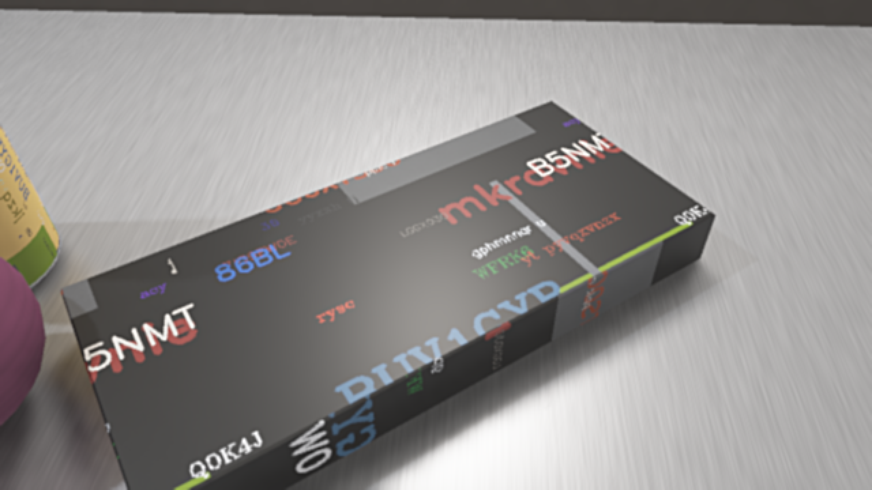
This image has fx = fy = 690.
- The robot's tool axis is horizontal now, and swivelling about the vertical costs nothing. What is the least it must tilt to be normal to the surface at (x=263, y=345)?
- 90°
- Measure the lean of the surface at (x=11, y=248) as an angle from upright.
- 0°
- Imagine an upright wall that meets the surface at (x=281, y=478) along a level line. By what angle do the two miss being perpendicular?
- 90°
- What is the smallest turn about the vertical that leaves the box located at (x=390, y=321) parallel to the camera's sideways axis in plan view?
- 33°
